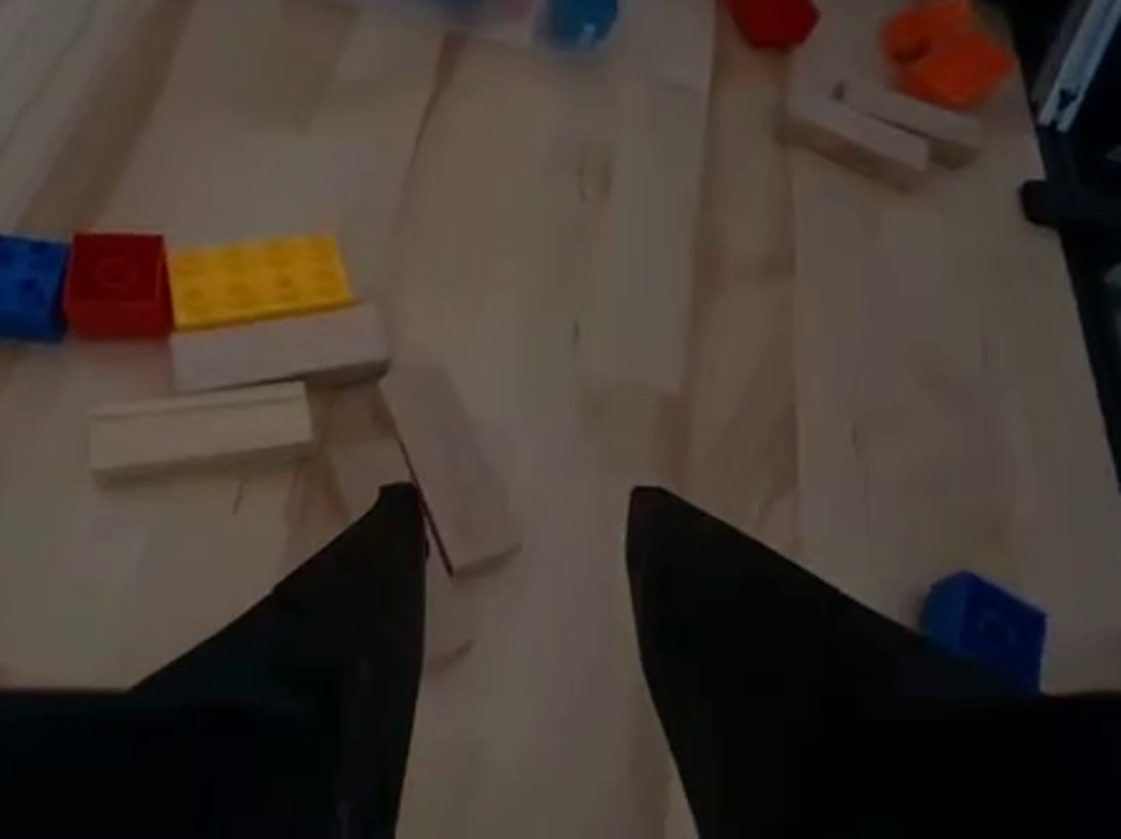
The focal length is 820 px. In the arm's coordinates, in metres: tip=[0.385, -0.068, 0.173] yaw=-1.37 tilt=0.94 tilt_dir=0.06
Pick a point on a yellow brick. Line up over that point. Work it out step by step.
Yellow brick: at (245, 283)
Where the gripper would land: (388, 751)
Gap right in the image ~ -0.064 m
Gap up in the image ~ 0.153 m
Image right, in the arm's axes = (cos(yaw), sin(yaw)) = (cos(-1.37), sin(-1.37)) = (0.199, -0.980)
Image up, in the arm's axes = (-sin(yaw), cos(yaw)) = (0.980, 0.199)
Move = gap right * image right + gap up * image up = -0.064 * (0.199, -0.980) + 0.153 * (0.980, 0.199) = (0.137, 0.093) m
Goal = tip + move = (0.385, -0.068) + (0.137, 0.093) = (0.522, 0.025) m
Length of the move = sqrt(0.137**2 + 0.093**2) = 0.166 m
Lined up to begin with (within 0.02 m)? 0.166 >= 0.02, so no
